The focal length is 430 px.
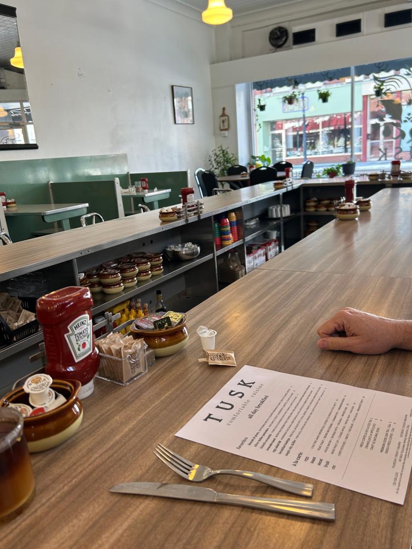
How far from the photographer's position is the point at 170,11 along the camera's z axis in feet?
24.9

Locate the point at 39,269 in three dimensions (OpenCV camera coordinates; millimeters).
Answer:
(-806, -23, 2108)

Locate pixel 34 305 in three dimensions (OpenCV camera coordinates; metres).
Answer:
(-0.93, 0.17, 2.37)

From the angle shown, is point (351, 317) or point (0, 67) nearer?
point (351, 317)

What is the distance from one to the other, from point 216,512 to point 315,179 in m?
5.83

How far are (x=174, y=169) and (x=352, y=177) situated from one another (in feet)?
11.7

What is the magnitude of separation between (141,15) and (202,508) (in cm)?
785

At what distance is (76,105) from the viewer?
19.2 feet

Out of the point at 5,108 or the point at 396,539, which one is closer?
the point at 396,539

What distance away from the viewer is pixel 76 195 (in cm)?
527

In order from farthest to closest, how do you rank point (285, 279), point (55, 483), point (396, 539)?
point (285, 279) → point (55, 483) → point (396, 539)

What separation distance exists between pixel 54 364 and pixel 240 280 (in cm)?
96

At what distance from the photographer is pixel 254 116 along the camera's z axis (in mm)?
9351

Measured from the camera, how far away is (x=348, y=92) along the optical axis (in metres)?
8.18

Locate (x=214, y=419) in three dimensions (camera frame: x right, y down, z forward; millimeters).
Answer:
(17, 276, 831)

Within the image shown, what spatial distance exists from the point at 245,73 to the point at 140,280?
280 inches

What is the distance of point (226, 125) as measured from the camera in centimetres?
889

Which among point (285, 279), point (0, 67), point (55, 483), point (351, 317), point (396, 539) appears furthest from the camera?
point (0, 67)

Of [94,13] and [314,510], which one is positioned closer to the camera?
[314,510]

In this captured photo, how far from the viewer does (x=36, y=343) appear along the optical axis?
216 cm

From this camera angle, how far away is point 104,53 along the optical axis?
6.29m

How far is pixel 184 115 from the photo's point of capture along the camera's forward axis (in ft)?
26.6
